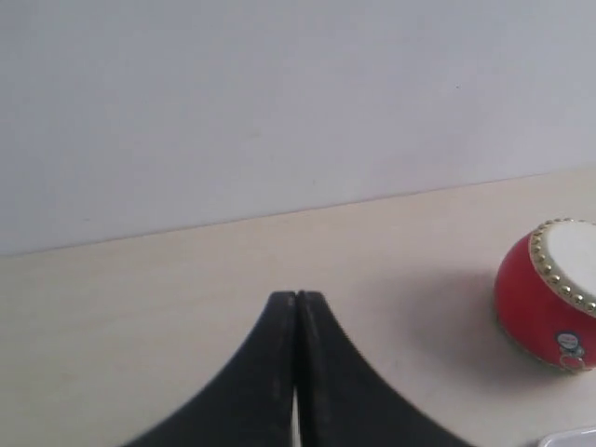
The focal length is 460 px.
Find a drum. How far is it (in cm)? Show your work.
Location: (540, 298)
Opposite edges: (544, 223), (544, 360)
Size in pixels = 360 - 223 = 137 px
True size ≈ 13.5 cm
Depth = focal length · true size / size in pixels = 460 · 13.5 / 137 = 45.3 cm
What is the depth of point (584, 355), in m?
0.425
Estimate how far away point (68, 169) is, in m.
0.435
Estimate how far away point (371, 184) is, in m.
0.606
